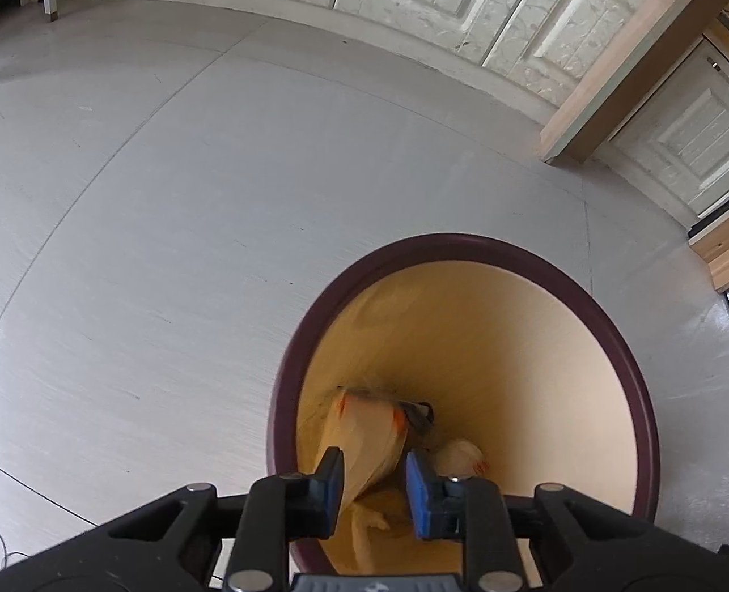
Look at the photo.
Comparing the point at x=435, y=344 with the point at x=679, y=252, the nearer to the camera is the point at x=435, y=344.
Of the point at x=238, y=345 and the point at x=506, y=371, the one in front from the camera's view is the point at x=506, y=371.
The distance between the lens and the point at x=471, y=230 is 62 cm.
